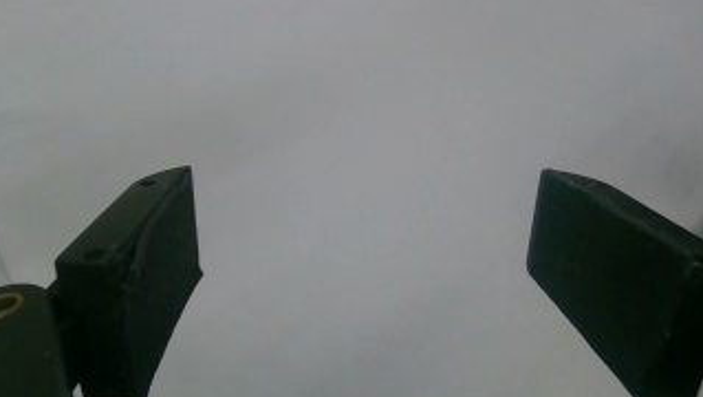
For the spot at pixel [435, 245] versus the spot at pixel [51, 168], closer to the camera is the spot at pixel [51, 168].
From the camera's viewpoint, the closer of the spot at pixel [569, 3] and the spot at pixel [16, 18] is the spot at pixel [16, 18].
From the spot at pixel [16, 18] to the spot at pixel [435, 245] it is 22.3 cm.
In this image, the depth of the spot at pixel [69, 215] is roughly 18.5 cm.
